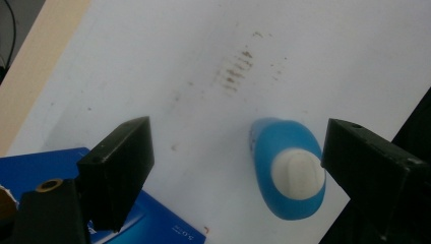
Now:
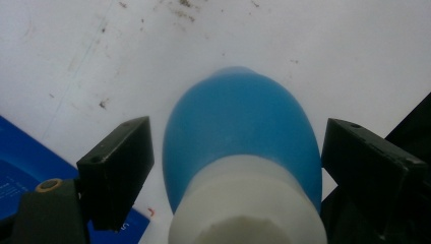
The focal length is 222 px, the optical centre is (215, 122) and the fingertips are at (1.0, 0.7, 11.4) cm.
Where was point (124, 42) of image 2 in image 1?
[190, 105]
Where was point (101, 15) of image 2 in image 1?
[176, 90]
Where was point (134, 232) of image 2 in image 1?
[197, 243]
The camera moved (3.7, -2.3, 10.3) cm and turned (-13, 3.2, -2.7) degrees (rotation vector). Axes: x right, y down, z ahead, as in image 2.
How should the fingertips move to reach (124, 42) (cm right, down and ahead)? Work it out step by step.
Match in image 1: (190, 105)
Lens distortion: small
Without the rotation = (190, 105) rotated by (13, -3.2, 2.7) degrees = (178, 51)
Parallax in x = 178 - 124 = 54 px
Pixels from centre = 178 - 215 = -37 px
Depth = (focal length × move right - pixels from centre × move ahead) / parallax = (222 × 3.7 - (-37) × 10.3) / 54 = (821.4 - (-381.1)) / 54 = 1202.5 / 54 = 22.3 cm
Right of the camera = (x - centre x) × depth / focal length = (124 - 215) × 22.3 / 222 = -9.1 cm
Down from the camera = (y - centre y) × depth / focal length = (42 - 122) × 22.3 / 222 = -8.0 cm
Offset = (right, down, depth) - fingertips = (-9.1, -8.0, 22.3) - (1.0, 0.7, 11.4) = (-10.1, -8.7, 10.9) cm
Is that point where the fingertips would close? no
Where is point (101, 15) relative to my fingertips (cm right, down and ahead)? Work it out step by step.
Match in image 1: (176, 90)
Lens distortion: small
Without the rotation = (176, 90) rotated by (13, -3.2, 2.7) degrees = (163, 33)
Parallax in x = 163 - 101 = 62 px
Pixels from centre = 163 - 215 = -52 px
Depth = (focal length × move right - pixels from centre × move ahead) / parallax = (222 × 3.7 - (-52) × 10.3) / 62 = (821.4 - (-535.6)) / 62 = 1357 / 62 = 21.9 cm
Right of the camera ≈ -11.5 cm
Down from the camera ≈ -10.7 cm
Offset = (right, down, depth) - fingertips = (-11.5, -10.7, 21.9) - (1.0, 0.7, 11.4) = (-12.5, -11.4, 10.5) cm
Is that point where the fingertips would close? no
